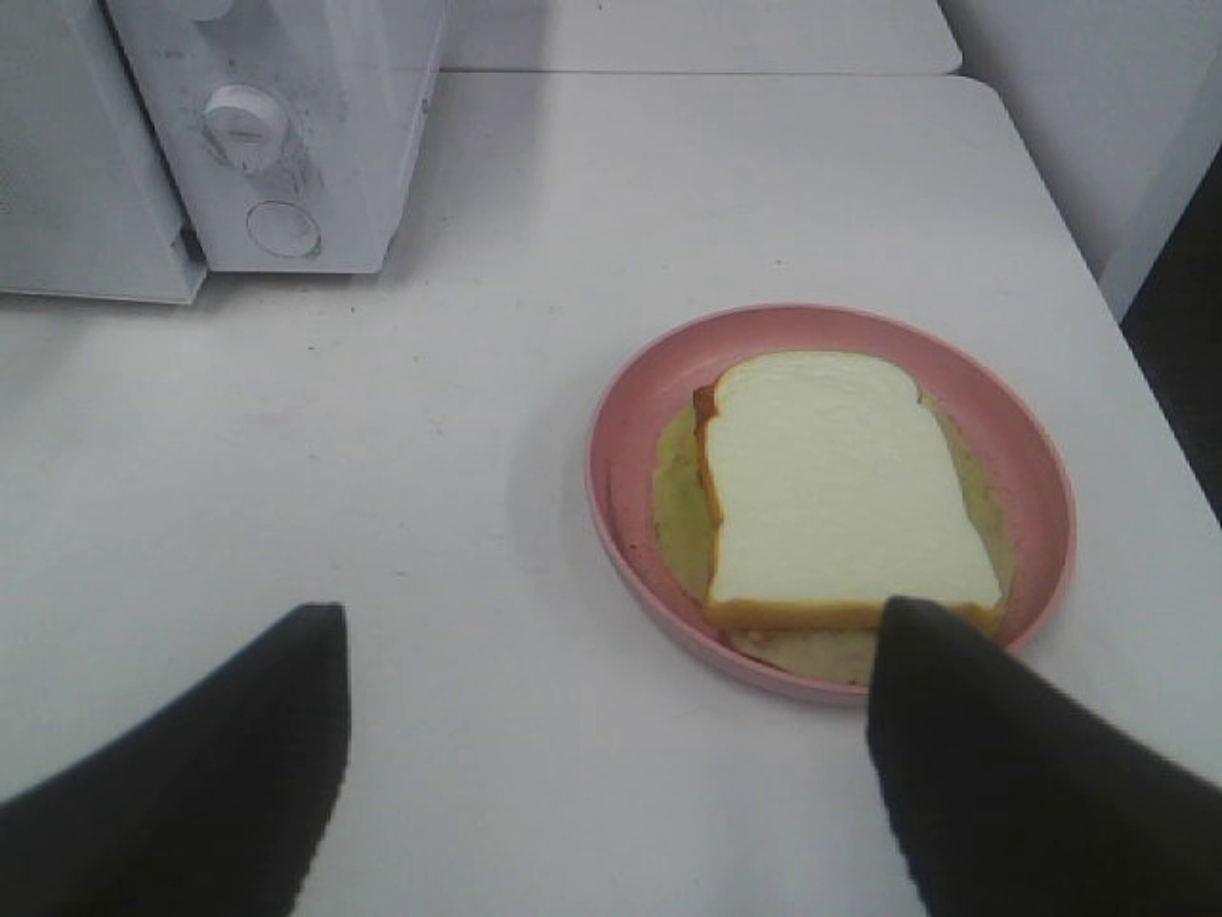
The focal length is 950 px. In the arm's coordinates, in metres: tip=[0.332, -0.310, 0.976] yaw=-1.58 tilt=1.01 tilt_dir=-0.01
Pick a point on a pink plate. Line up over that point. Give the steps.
Pink plate: at (631, 411)
Spot straight below the gripper: below the image
Offset right in the image ~ 0.018 m
Offset up in the image ~ 0.230 m
Image right, in the arm's axes = (cos(yaw), sin(yaw)) = (cos(-1.58), sin(-1.58)) = (-0.009, -1.000)
Image up, in the arm's axes = (-sin(yaw), cos(yaw)) = (1.000, -0.009)
Move = offset right * image right + offset up * image up = 0.018 * (-0.009, -1.000) + 0.230 * (1.000, -0.009) = (0.230, -0.020) m
Goal = tip + move = (0.332, -0.310) + (0.230, -0.020) = (0.562, -0.330) m
Distance to move = sqrt(0.230**2 + (-0.020)**2) = 0.231 m
Lined up to begin with (within 0.02 m)? 0.231 >= 0.02, so no
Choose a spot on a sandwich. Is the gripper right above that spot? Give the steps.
Sandwich: at (829, 484)
Spot straight below the gripper: below the image
Offset right in the image ~ 0.095 m
Offset up in the image ~ 0.163 m
Image right, in the arm's axes = (cos(yaw), sin(yaw)) = (cos(-1.58), sin(-1.58)) = (-0.009, -1.000)
Image up, in the arm's axes = (-sin(yaw), cos(yaw)) = (1.000, -0.009)
Move = offset right * image right + offset up * image up = 0.095 * (-0.009, -1.000) + 0.163 * (1.000, -0.009) = (0.162, -0.096) m
Goal = tip + move = (0.332, -0.310) + (0.162, -0.096) = (0.494, -0.406) m
Distance to move = sqrt(0.162**2 + (-0.096)**2) = 0.188 m
Lined up (within 0.02 m)? 0.188 >= 0.02, so no
